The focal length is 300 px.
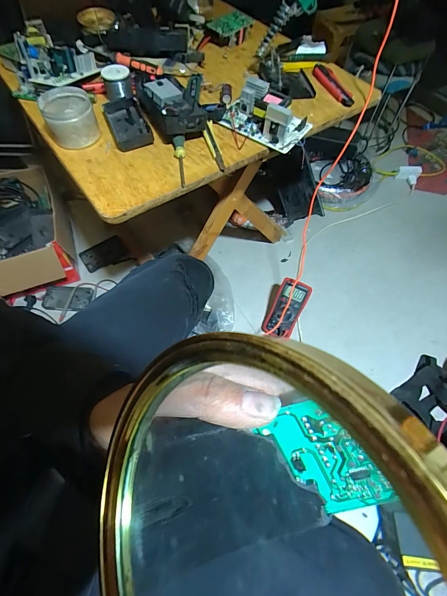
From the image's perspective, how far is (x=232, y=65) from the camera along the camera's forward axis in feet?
2.264

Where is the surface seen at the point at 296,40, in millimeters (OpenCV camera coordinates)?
(175, -613, 715)

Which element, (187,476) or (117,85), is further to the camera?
(117,85)

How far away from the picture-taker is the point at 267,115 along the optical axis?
0.523 metres

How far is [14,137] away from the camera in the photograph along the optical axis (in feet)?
3.149

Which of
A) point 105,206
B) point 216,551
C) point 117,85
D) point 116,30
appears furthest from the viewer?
point 116,30

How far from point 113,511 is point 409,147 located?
1745mm

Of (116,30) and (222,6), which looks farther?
(222,6)

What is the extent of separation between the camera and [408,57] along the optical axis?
106.6cm

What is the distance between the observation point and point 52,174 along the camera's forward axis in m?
1.110

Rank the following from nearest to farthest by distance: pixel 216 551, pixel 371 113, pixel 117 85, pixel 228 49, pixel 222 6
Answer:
pixel 216 551 → pixel 117 85 → pixel 228 49 → pixel 222 6 → pixel 371 113

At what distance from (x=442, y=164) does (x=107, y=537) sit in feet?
5.815

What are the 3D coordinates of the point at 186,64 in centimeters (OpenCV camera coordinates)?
(-8.1, -50.8, 65.2)

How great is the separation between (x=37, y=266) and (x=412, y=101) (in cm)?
191.1

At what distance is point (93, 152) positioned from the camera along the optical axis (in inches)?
20.71

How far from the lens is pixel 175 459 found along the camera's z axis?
8.4cm

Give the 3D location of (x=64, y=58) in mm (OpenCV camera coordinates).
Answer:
(-306, -460, 577)

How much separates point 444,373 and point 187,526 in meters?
1.004

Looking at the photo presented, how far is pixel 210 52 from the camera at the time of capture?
72.2 centimetres

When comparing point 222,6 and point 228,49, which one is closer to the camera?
point 228,49

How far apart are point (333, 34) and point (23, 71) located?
4.186ft

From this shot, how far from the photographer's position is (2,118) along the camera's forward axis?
924 millimetres

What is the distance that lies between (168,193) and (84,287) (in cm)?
64.8
